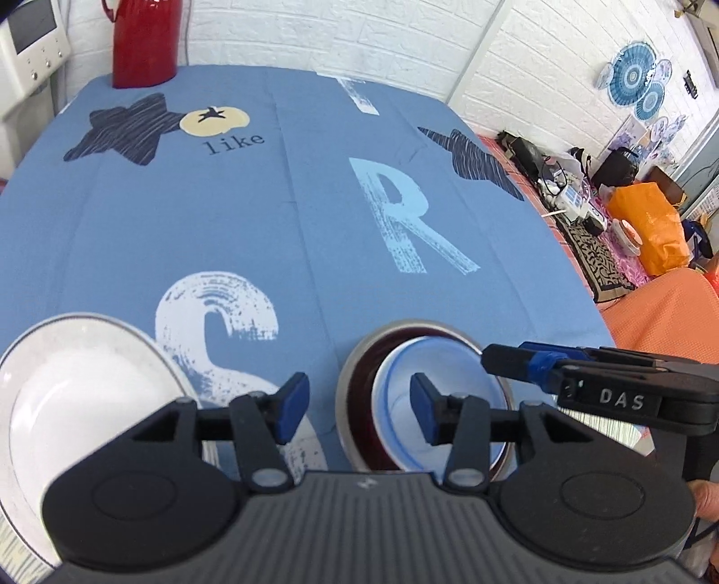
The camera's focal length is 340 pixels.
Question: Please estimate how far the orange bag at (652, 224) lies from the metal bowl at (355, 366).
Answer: Approximately 1.28 m

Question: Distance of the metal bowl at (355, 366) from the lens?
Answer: Approximately 0.22 m

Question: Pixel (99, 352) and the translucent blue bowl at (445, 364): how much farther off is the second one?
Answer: Approximately 0.07 m

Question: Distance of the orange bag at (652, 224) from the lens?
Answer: Approximately 0.89 m

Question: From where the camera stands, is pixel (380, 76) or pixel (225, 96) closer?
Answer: Pixel (225, 96)

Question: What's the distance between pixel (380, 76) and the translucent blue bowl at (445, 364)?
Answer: Approximately 0.74 m

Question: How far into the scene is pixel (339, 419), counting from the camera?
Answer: Approximately 0.20 m

